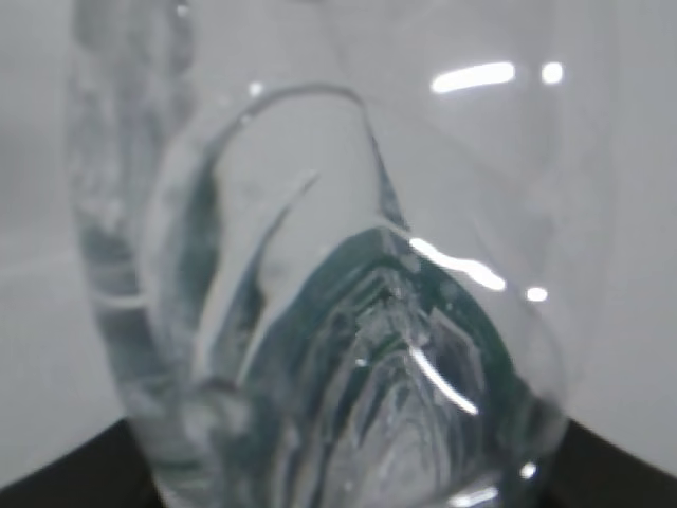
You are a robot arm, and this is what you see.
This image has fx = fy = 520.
[request] Need depth of point (43, 67) from the camera. No need to be exact.
[reply] 200 millimeters
[request] How far is point (24, 446) from me, looking through this camera? No need to be exact.
[reply] 177 millimeters
[request] How far is point (44, 383) from me, looking through this camera? No need to be exact.
[reply] 187 millimeters
[request] Camera distance of point (43, 71)? No need to be exact.
[reply] 200 millimeters
[request] closer to camera: point (35, 399) or point (111, 402)?
[reply] point (35, 399)
[request] Between point (35, 399) and point (50, 66), how far is it? No need to be exact.
[reply] 125 millimeters
[request] Point (50, 66) is how far from the camera? No need to be exact.
[reply] 203 millimeters
